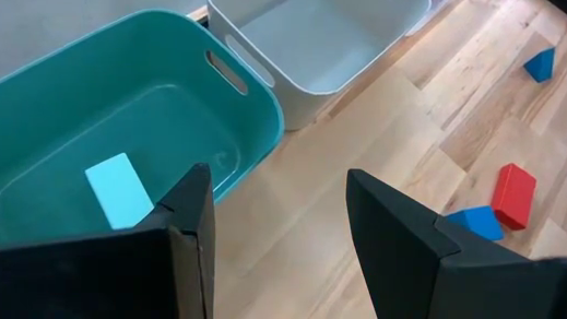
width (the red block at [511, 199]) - 3.5 centimeters
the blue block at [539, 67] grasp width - 3.3 centimeters
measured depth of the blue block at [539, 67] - 44.6 centimeters
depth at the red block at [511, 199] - 33.9 centimeters
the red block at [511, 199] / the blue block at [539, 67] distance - 21.0 centimeters
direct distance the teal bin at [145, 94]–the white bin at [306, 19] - 19.7 centimeters
